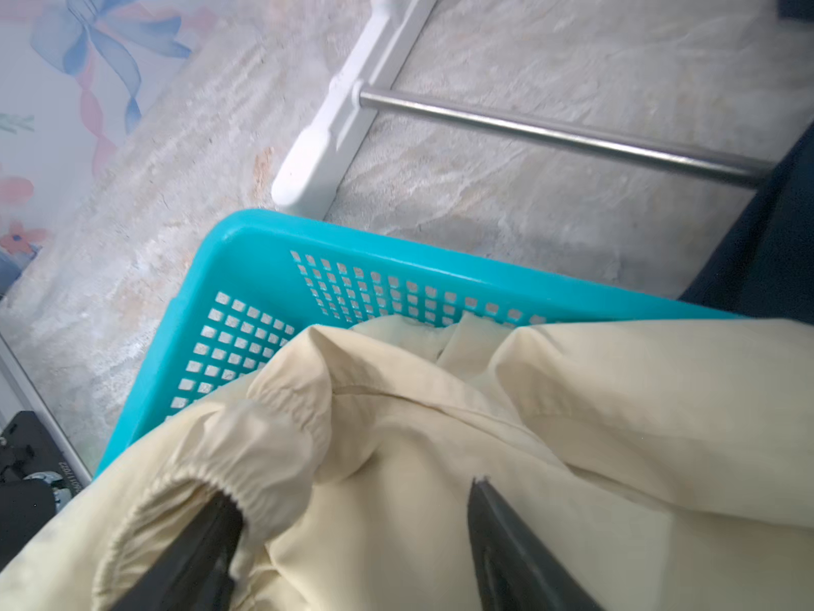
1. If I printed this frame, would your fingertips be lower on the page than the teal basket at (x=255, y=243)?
yes
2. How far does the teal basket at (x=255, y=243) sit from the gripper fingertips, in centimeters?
15.7cm
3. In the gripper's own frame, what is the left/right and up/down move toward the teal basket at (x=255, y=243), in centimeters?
left 6.8cm, up 2.7cm
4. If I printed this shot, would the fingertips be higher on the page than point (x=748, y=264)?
no
